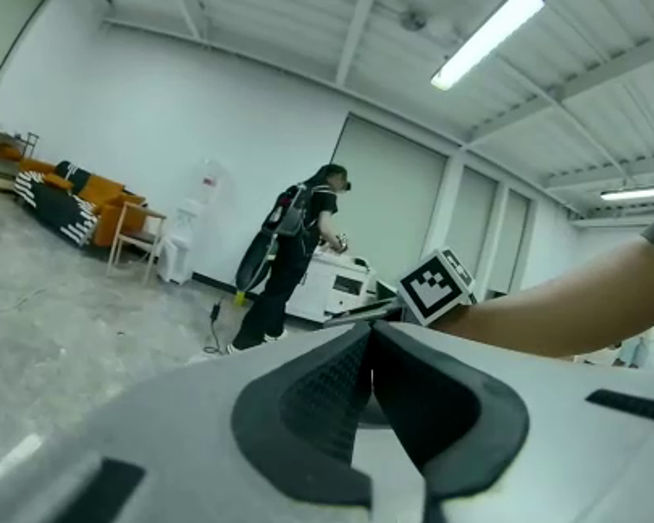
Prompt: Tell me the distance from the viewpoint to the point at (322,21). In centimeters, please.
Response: About 162.1 cm

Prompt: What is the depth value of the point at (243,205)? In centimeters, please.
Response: About 270.9 cm

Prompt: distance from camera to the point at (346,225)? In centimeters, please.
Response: About 298.0 cm

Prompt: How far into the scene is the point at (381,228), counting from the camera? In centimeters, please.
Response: About 304.4 cm

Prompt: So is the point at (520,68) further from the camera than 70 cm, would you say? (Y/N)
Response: Y

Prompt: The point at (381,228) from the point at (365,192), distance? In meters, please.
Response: About 0.504 m

